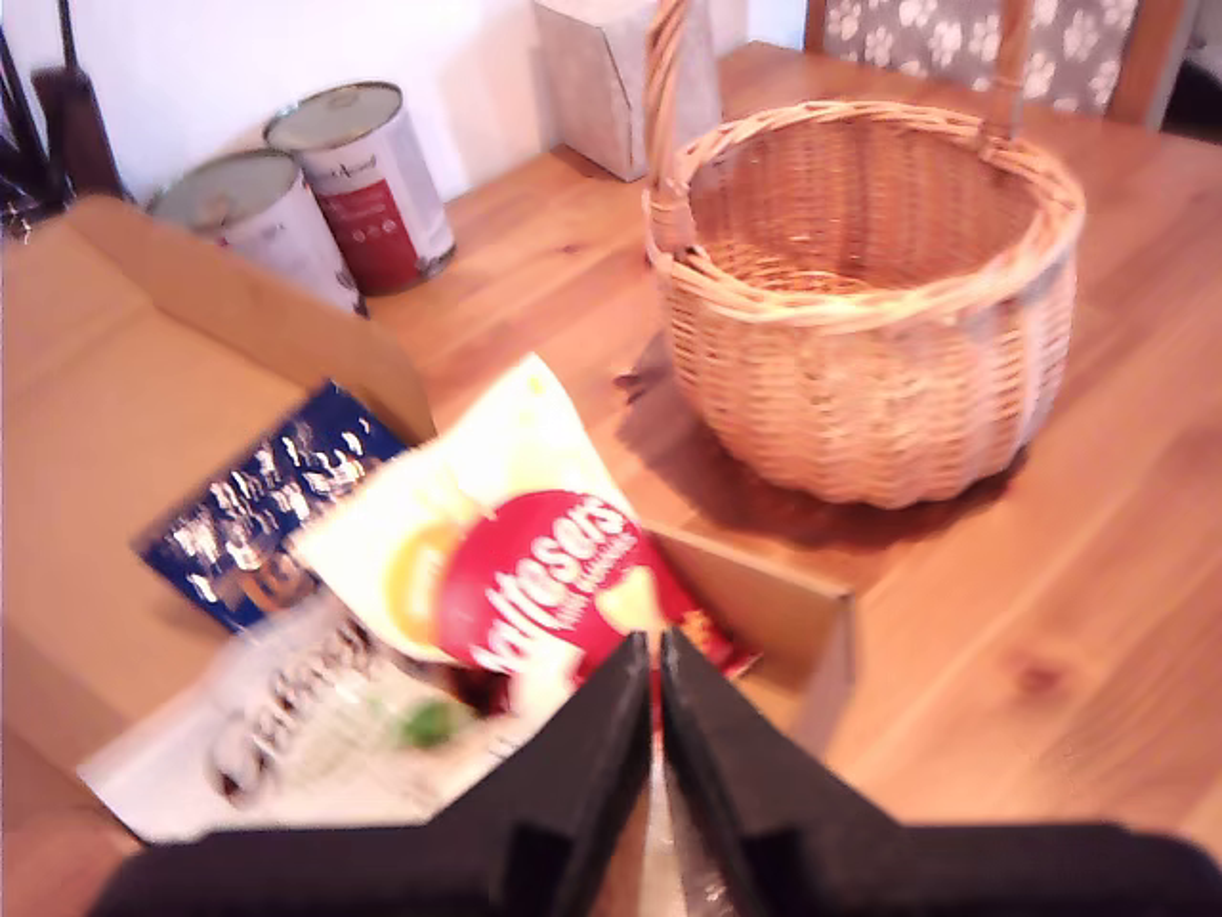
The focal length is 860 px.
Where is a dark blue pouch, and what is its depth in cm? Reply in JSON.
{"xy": [270, 501], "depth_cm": 35.6}
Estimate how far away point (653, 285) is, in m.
0.59
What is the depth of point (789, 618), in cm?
33.8
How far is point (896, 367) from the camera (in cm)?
34.3
